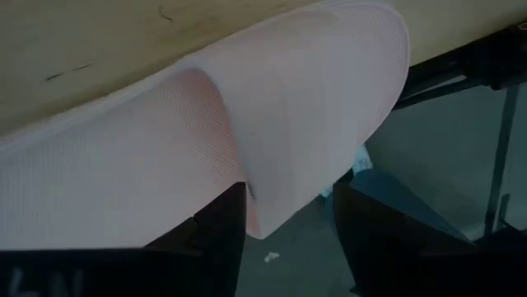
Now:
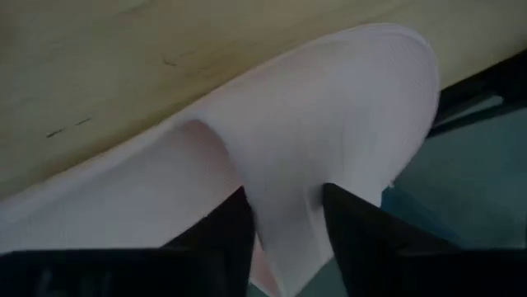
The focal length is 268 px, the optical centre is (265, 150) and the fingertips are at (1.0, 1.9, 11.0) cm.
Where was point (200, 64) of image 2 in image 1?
[195, 21]
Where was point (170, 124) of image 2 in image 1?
[170, 72]
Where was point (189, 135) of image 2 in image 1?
[186, 84]
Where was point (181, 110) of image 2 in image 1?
[180, 58]
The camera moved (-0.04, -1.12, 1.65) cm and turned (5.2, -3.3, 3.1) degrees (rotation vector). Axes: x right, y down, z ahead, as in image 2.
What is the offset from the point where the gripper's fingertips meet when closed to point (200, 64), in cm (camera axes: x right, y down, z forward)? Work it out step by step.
Same point in image 1: (195, 21)
Lens distortion: small
With the camera's turn undone = (195, 21) rotated by (-5.2, 3.3, -3.1) degrees = (208, 55)
Parallax in y = 55 - 64 = -9 px, too small to triangulate
Estimated depth ~ 13.6 cm
Right of the camera = (x - centre x) * depth / focal length = (200 - 265) * 13.6 / 268 = -3.3 cm
Down from the camera = (y - centre y) * depth / focal length = (64 - 150) * 13.6 / 268 = -4.4 cm
Offset = (right, down, depth) - fingertips = (-3.3, -4.4, 13.6) - (1.0, 1.9, 11.0) = (-4.3, -6.3, 2.6) cm
Between the fingers? no
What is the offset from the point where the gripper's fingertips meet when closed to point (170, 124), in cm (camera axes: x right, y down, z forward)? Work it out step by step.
Same point in image 1: (170, 72)
Lens distortion: small, but the parallax is too slight for a reliable depth
Estimated depth ~ 13.9 cm
Right of the camera = (x - centre x) * depth / focal length = (170 - 265) * 13.9 / 268 = -4.9 cm
Down from the camera = (y - centre y) * depth / focal length = (124 - 150) * 13.9 / 268 = -1.3 cm
Offset = (right, down, depth) - fingertips = (-4.9, -1.3, 13.9) - (1.0, 1.9, 11.0) = (-5.9, -3.2, 2.9) cm
Between the fingers? no
